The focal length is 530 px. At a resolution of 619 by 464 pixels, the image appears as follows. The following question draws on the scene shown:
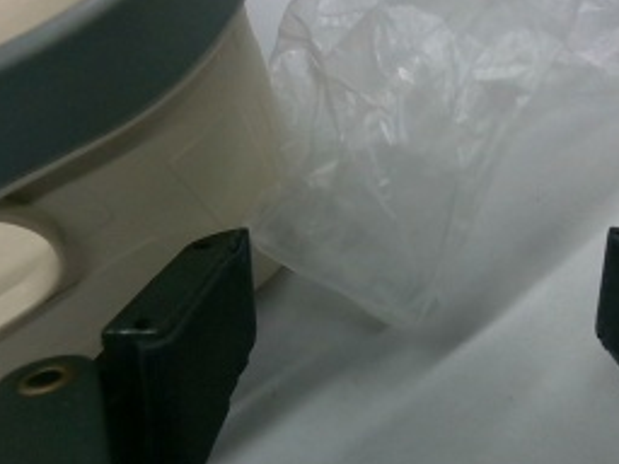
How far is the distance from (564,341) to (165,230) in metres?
0.090

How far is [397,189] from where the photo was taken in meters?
0.135

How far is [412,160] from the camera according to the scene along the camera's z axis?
5.52 inches

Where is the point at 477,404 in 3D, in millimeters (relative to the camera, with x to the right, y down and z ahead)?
(38, 39, 114)

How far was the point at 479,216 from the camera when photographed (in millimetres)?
136

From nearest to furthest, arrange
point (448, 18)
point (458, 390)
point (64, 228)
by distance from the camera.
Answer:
point (64, 228), point (458, 390), point (448, 18)

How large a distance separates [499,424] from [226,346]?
65 millimetres

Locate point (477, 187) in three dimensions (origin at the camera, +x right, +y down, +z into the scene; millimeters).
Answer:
(47, -12, 140)

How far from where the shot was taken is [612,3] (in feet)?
0.526

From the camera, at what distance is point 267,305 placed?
0.460ft

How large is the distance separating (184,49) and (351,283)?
7.9 cm

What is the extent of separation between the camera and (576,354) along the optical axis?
0.113 meters

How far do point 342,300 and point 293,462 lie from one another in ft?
0.129

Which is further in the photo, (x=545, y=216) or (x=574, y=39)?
(x=574, y=39)

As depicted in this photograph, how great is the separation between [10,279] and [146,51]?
120 mm

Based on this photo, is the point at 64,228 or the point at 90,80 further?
the point at 64,228

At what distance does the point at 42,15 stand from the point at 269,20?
0.330 feet

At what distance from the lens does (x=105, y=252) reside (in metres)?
0.095

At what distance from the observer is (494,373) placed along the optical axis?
0.116 m

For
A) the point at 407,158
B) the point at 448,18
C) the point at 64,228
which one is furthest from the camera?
the point at 448,18

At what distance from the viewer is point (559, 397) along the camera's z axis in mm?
110

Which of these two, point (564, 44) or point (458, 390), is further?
point (564, 44)

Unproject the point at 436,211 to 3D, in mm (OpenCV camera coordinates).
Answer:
(35, -6, 139)
